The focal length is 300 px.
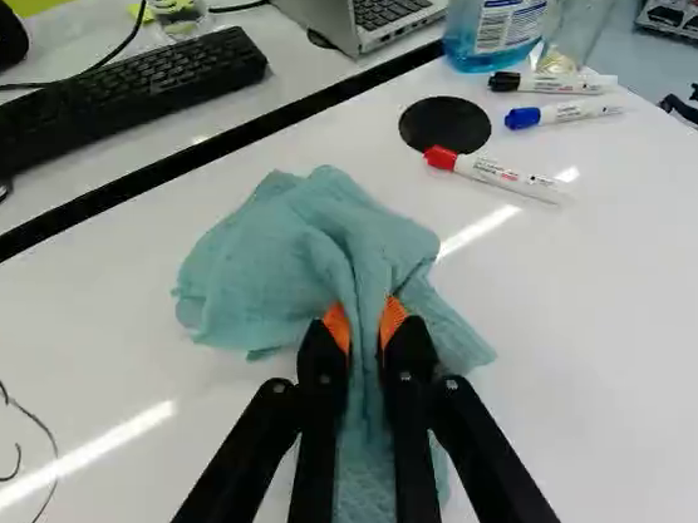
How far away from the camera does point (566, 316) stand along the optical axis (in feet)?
0.64

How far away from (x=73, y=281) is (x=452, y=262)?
30.5 cm

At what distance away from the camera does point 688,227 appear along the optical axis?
0.21m

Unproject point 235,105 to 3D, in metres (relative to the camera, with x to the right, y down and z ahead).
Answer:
(-0.125, -0.173, 0.336)

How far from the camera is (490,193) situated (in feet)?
0.81

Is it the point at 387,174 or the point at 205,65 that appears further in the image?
the point at 205,65

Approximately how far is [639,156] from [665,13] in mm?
2316

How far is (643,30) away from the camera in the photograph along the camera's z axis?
5.264 ft

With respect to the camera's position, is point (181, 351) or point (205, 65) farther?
point (205, 65)

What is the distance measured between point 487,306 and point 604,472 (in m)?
0.11

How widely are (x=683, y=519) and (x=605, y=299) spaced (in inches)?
4.89

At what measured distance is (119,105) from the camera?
1.030 feet

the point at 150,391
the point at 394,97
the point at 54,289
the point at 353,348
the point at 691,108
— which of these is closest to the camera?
the point at 353,348

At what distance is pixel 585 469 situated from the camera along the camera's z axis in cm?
15.5

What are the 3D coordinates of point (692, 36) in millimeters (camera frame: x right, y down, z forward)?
(1906, -1251, 1451)

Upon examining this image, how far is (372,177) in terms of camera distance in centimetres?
27.1

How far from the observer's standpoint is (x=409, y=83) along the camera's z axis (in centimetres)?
32.9

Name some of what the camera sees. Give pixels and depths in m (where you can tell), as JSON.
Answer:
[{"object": "green towel", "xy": [268, 261]}, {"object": "red-capped marker", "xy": [499, 176], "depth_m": 0.239}, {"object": "round black disc", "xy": [445, 124], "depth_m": 0.290}, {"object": "table", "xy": [657, 322], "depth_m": 0.184}]
